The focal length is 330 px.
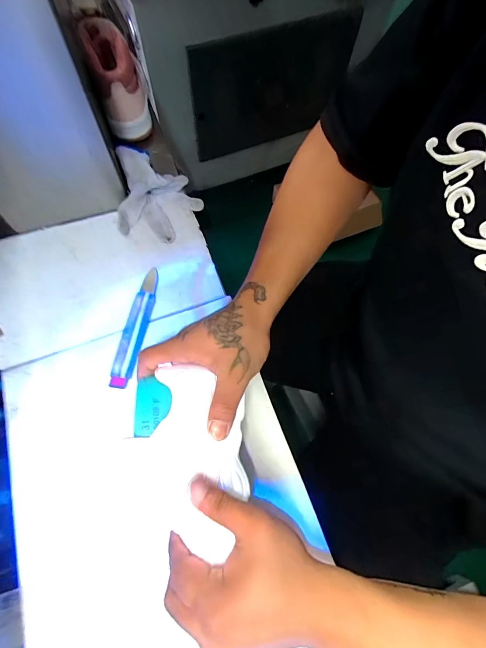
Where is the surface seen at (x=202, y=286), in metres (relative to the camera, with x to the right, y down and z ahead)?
(-0.057, -0.052, 0.452)

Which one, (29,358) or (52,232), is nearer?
(29,358)

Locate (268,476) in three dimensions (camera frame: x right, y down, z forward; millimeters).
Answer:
(28, 166, 354)

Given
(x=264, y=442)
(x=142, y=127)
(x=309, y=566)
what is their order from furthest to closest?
1. (x=142, y=127)
2. (x=264, y=442)
3. (x=309, y=566)

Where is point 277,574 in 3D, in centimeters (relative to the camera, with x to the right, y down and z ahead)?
(2.5, 17.9, 23.2)

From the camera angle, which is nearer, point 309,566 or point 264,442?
point 309,566

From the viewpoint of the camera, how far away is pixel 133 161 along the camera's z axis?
0.504 meters

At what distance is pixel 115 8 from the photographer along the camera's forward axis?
3.049 ft

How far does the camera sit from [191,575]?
0.791 feet

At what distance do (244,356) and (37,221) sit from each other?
0.386 m

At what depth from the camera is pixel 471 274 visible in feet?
0.747

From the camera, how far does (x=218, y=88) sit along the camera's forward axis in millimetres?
995

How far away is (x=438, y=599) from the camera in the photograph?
245 mm

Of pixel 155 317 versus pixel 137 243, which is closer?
pixel 155 317

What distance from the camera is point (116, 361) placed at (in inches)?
15.48

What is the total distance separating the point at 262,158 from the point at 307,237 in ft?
3.669

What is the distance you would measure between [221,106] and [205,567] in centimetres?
121.5

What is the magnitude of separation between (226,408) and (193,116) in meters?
1.078

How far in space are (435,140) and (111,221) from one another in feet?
1.389

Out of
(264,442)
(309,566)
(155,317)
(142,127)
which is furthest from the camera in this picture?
(142,127)

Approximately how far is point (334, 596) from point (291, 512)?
0.113 meters

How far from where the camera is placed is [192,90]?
0.962 m

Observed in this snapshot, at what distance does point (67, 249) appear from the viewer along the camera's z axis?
1.511ft
